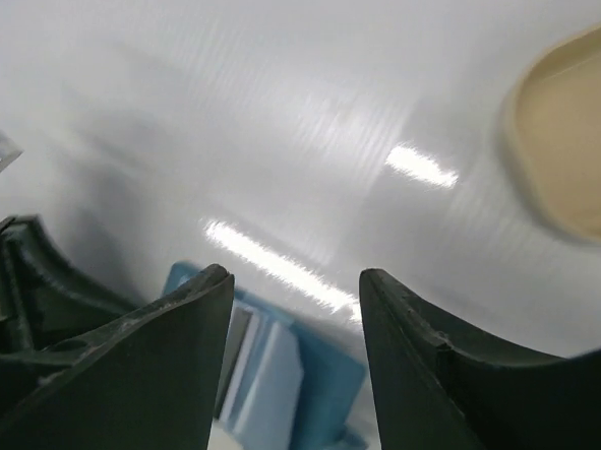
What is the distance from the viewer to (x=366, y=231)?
25.7 cm

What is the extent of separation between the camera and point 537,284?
23.4 cm

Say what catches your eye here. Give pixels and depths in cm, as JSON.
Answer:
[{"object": "tan oval dish", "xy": [579, 134], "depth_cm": 21.8}]

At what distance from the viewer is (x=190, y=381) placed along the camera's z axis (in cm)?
9.6

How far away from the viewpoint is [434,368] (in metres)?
0.07

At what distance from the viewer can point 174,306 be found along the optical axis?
0.318 ft

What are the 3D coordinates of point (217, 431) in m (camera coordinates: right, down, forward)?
(-0.062, 0.153, 0.293)

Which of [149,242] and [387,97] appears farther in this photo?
[149,242]

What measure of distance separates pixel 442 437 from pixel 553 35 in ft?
0.80

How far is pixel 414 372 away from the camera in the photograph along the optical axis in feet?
0.26

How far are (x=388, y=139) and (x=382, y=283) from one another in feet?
0.50

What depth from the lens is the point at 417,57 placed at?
24.1cm

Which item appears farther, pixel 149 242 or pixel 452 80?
pixel 149 242

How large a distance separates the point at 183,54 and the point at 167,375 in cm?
25.7

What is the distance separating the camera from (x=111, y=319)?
0.25 meters

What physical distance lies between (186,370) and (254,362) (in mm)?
189

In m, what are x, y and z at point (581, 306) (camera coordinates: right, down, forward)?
(0.165, 0.048, 0.230)
